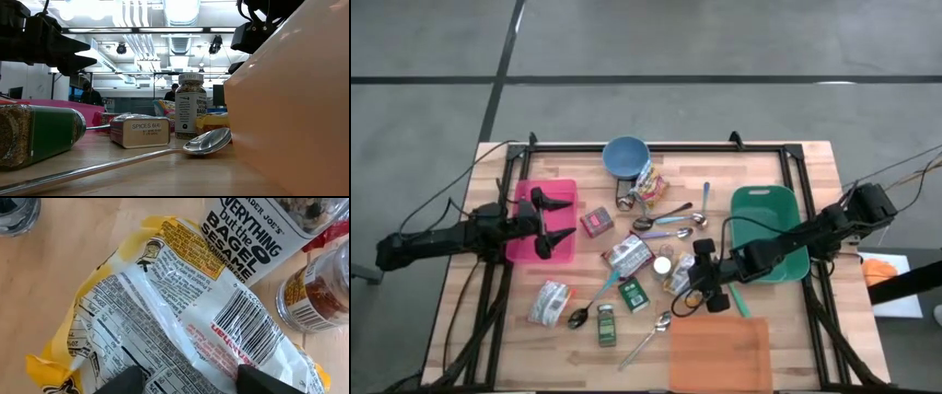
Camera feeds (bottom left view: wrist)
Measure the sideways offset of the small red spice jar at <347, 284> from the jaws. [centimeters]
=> Just about 6.8 centimeters to the right.
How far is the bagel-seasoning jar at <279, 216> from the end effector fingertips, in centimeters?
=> Approximately 6.9 centimeters.
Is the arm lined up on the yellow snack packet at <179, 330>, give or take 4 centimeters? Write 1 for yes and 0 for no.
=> 1
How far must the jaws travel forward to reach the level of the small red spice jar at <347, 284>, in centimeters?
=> 1.9 centimeters along the approach axis.
